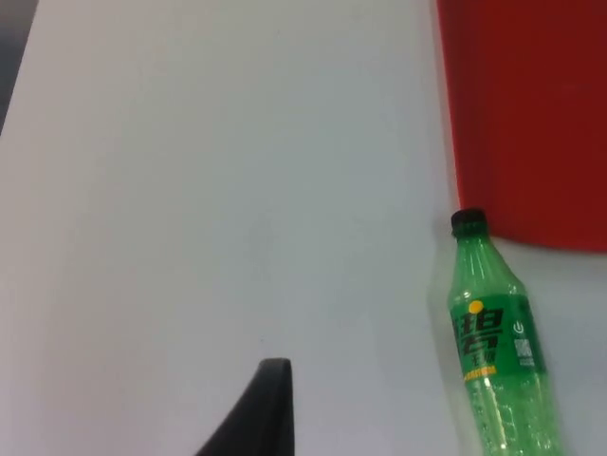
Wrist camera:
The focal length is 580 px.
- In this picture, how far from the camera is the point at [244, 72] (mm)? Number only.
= 607
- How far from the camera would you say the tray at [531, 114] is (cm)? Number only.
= 57.8
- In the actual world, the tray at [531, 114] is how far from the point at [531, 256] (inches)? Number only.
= 6.1
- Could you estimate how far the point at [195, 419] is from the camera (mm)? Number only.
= 456
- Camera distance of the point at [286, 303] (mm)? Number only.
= 495
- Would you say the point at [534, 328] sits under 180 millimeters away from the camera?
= no
